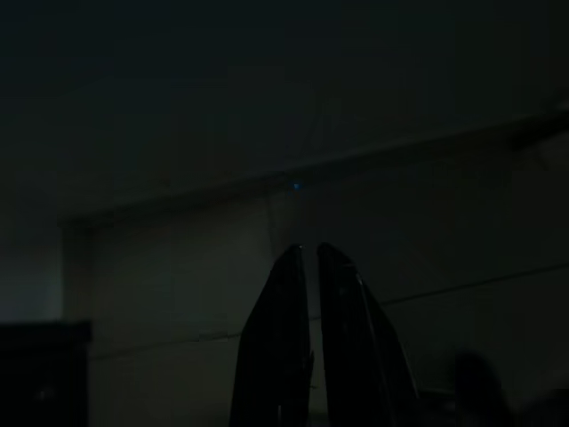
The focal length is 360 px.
Point (169, 247) sits seven hundred eighty-seven millimetres from the camera.
The distance from the camera to point (271, 189) comes out to seven hundred eighty-five millimetres.
Measured point to point, point (173, 272) and point (271, 189) are two hundred eighty millimetres apart.
The distance from the camera to point (268, 240) comes out to seven hundred fifty-eight millimetres.
In camera coordinates, point (147, 254) has a depth of seven hundred eighty-six millimetres.
From the look of it, point (159, 222) is eight hundred two millimetres from the camera.
In this image, the depth of point (100, 254) is roughly seven hundred eighty-seven millimetres.
